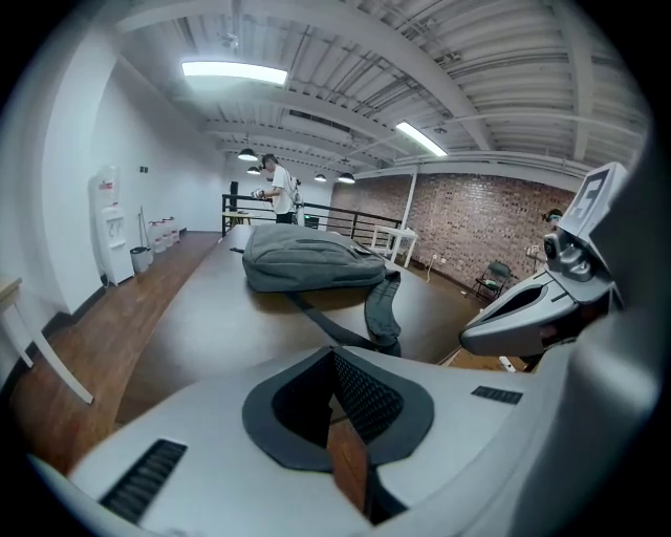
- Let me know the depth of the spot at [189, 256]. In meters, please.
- about 2.09 m
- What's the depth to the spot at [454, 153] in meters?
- about 2.32 m
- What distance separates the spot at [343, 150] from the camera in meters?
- about 4.36 m
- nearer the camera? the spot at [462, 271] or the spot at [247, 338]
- the spot at [247, 338]
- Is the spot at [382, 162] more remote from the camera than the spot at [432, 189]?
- yes
